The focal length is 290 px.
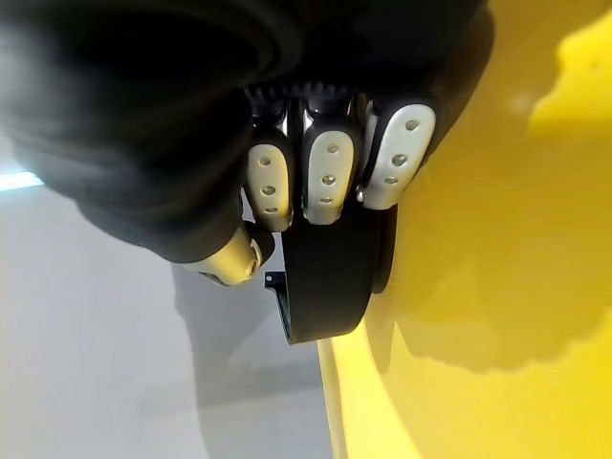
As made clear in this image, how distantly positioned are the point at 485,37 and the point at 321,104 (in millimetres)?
47

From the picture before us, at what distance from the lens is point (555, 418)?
112 millimetres

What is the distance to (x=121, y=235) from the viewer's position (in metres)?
0.074

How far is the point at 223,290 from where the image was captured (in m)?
0.761

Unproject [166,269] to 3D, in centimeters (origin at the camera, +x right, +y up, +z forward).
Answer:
(-33.9, -7.3, 75.1)

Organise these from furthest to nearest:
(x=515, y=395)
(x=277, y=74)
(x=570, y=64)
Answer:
(x=515, y=395), (x=570, y=64), (x=277, y=74)

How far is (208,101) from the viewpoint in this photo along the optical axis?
5.0 centimetres

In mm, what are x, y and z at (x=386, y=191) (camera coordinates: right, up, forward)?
(32, 18, 103)

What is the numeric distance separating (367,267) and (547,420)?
9.3 centimetres

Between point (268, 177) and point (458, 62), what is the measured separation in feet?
0.193

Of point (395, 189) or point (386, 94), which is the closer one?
point (386, 94)

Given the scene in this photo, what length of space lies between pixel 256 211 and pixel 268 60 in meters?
0.059

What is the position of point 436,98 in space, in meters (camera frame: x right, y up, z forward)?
(0.036, 0.037, 0.076)

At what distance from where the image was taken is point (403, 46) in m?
0.062

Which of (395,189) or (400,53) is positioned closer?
(400,53)

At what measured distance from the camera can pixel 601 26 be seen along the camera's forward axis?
0.261 feet

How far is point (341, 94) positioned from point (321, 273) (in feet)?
0.273

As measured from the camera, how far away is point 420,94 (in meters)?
0.074

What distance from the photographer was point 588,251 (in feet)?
0.307

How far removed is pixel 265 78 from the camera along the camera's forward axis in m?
0.061

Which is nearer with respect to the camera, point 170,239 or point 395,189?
point 170,239

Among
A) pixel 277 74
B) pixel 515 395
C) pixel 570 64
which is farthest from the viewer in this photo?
pixel 515 395

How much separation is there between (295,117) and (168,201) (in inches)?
1.78
